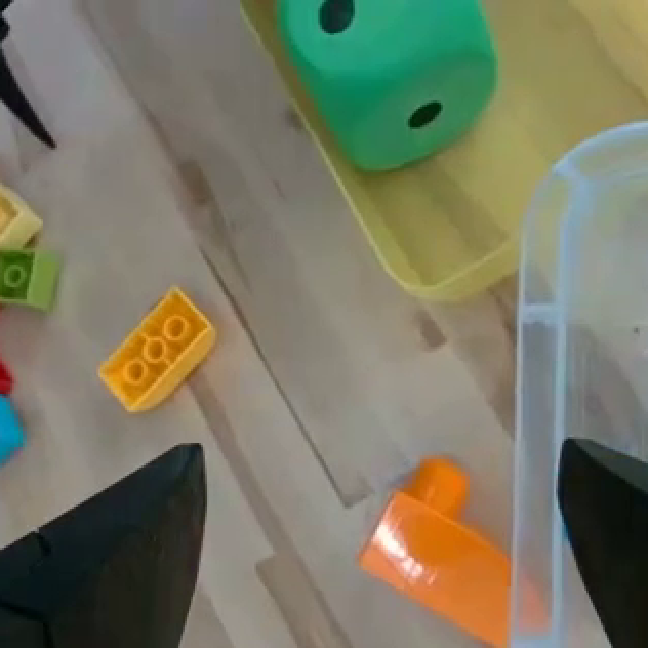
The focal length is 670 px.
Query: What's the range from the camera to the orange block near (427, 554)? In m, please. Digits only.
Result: 0.290
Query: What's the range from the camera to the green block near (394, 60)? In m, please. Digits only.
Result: 0.271
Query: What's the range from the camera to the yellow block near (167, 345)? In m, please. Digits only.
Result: 0.354
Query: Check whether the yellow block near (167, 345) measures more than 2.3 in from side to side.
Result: No.
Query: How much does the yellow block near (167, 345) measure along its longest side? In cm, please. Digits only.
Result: 6.3
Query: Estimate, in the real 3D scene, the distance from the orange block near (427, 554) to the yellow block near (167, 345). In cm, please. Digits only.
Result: 17.1
